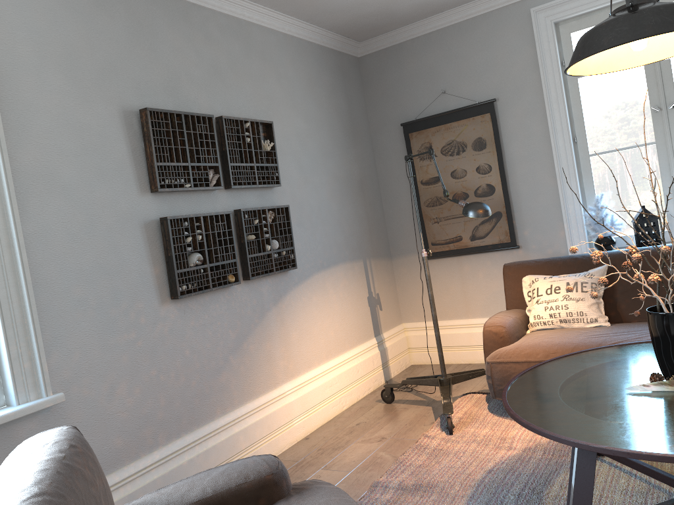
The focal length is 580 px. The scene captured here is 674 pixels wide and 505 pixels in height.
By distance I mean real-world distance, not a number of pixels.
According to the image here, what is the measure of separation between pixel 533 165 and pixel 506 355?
5.49ft

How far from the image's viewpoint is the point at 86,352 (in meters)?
2.51

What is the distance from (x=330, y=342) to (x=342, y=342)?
0.49 ft

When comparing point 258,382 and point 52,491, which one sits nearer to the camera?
point 52,491

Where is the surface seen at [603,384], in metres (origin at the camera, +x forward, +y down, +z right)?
(2.22, 0.52, 1.01)

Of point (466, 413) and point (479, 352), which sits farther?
point (479, 352)

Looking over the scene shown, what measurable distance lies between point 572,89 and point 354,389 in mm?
2641

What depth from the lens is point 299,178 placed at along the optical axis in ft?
13.1

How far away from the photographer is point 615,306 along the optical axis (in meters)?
3.50

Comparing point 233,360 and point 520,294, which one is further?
point 520,294

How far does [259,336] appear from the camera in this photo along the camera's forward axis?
345 centimetres

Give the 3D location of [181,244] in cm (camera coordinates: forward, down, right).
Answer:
(294, -2, -78)

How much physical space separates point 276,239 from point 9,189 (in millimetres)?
1637

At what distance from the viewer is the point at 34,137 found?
243 centimetres

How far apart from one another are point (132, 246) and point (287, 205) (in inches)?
46.2

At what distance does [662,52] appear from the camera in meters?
2.20

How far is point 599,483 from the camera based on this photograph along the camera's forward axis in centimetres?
241

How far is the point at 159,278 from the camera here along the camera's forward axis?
9.47 feet

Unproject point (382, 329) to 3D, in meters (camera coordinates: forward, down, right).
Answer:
(4.70, 0.65, 0.36)

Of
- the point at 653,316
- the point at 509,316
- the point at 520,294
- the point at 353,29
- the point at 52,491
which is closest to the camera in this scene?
the point at 52,491

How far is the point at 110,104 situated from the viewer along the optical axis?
2773 mm

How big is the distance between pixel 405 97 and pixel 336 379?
2331 mm

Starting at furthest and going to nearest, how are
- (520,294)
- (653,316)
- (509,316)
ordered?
(520,294) → (509,316) → (653,316)
